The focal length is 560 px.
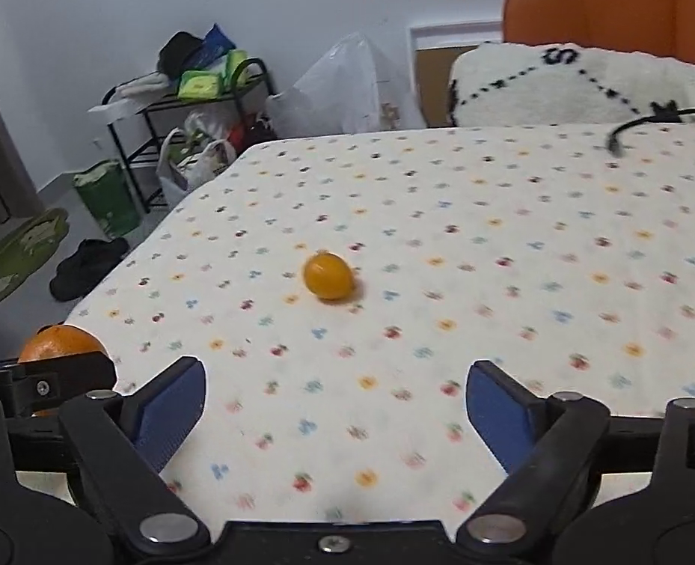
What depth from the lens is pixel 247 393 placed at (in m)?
0.26

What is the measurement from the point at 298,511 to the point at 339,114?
143.1 centimetres

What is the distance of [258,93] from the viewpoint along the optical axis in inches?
69.47

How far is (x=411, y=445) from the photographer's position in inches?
8.41

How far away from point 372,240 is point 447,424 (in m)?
0.14

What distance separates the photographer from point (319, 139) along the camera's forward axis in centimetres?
46.9

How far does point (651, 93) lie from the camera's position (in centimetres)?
58.0

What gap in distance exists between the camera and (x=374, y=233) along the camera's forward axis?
0.34 m

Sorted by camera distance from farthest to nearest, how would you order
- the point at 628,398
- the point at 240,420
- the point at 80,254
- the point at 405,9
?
the point at 80,254 → the point at 405,9 → the point at 240,420 → the point at 628,398

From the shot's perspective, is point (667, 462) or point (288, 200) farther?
point (288, 200)

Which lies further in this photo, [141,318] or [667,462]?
[141,318]

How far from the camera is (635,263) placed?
261mm

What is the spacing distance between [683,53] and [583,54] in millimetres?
164

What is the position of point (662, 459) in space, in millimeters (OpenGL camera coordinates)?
(46, -27, -69)

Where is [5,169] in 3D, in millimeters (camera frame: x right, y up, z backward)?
(-1653, 515, -2300)

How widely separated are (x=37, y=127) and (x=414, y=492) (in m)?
2.75

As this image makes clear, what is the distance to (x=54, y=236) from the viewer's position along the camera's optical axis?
2.19 m
